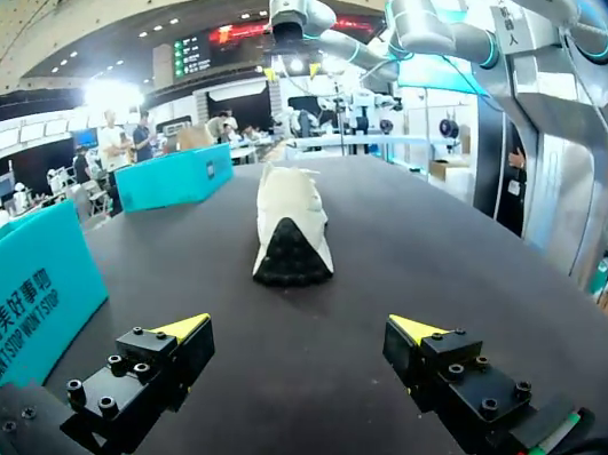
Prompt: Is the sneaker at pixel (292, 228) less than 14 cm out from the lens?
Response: no

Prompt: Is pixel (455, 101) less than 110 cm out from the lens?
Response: no

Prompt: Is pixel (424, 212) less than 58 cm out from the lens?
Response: yes

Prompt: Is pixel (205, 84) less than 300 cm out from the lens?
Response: no

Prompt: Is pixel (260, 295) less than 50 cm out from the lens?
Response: yes

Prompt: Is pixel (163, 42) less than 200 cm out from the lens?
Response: no

